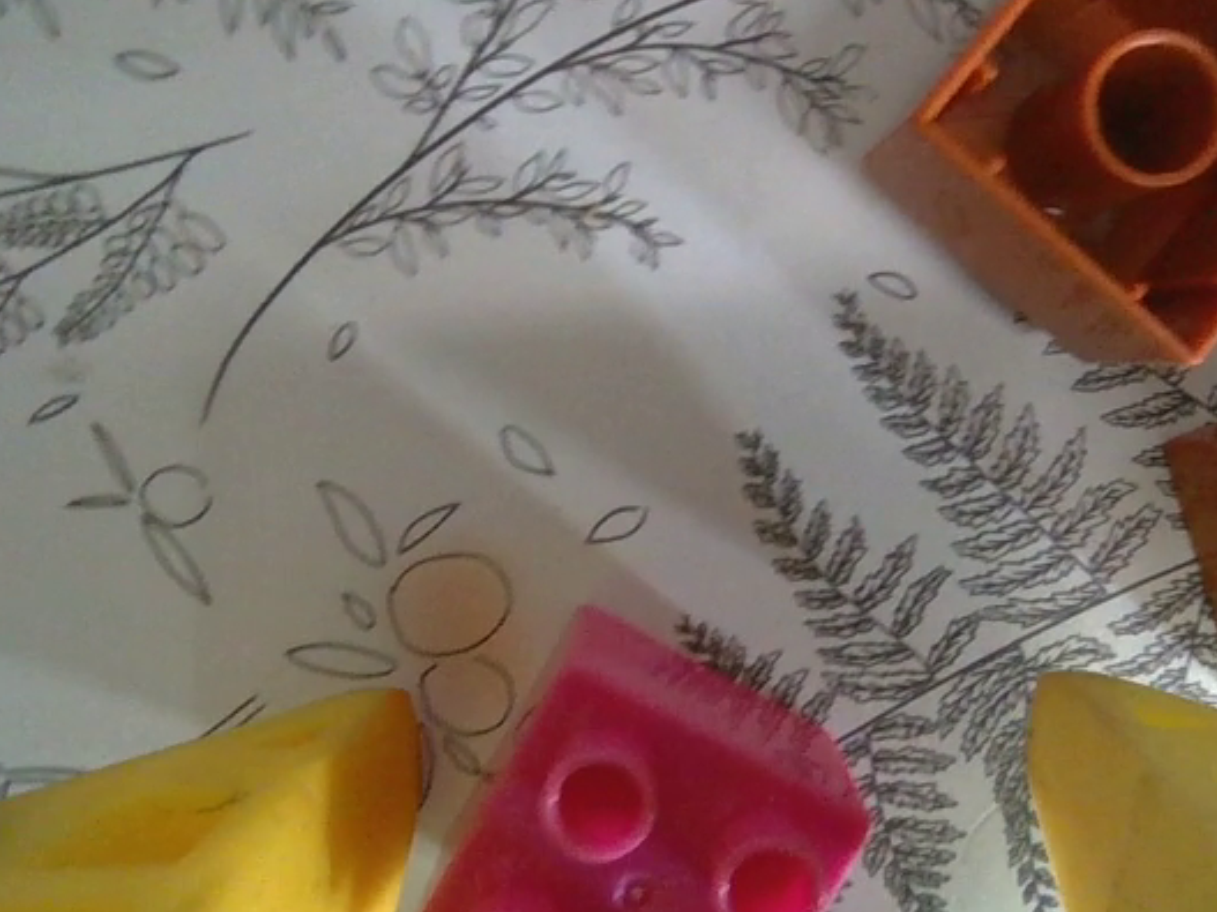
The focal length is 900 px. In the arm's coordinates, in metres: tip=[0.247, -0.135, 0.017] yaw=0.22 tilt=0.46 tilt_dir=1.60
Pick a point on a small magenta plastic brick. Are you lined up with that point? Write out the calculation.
Small magenta plastic brick: pixel (654, 823)
Spot straight below the gripper: (724, 725)
Error right in the picture ≈ -0.007 m
Error up in the picture ≈ -0.001 m
Picture right, in the arm's axes = (cos(yaw), sin(yaw)) = (cos(0.22), sin(0.22)) = (0.976, 0.218)
Picture up, in the arm's axes = (-sin(yaw), cos(yaw)) = (-0.218, 0.976)
Move = error right × picture right + error up × picture up = -0.007 × (0.976, 0.218) + (-0.001) × (-0.218, 0.976) = (-0.007, -0.003) m
Goal = tip + move = (0.247, -0.135) + (-0.007, -0.003) = (0.240, -0.138) m
Distance to move = √((-0.007)² + (-0.003)²) = 0.008 m
Lined up (within 0.02 m)? 0.008 < 0.02, so yes
